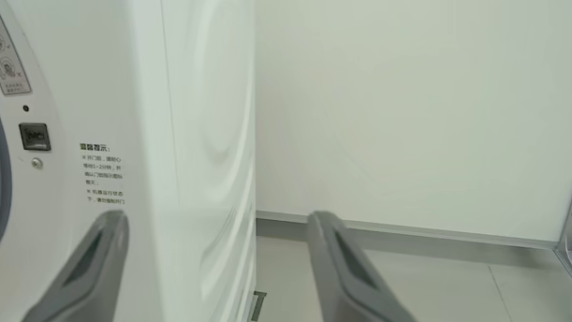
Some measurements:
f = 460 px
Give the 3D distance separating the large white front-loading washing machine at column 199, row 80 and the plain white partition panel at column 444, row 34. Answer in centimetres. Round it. approximately 55 cm
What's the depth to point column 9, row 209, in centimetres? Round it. approximately 34 cm
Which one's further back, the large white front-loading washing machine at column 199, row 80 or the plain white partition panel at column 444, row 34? the plain white partition panel
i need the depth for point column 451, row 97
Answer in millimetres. approximately 875 mm
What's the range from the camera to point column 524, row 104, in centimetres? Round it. approximately 87 cm
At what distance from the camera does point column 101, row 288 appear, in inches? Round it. approximately 3 in
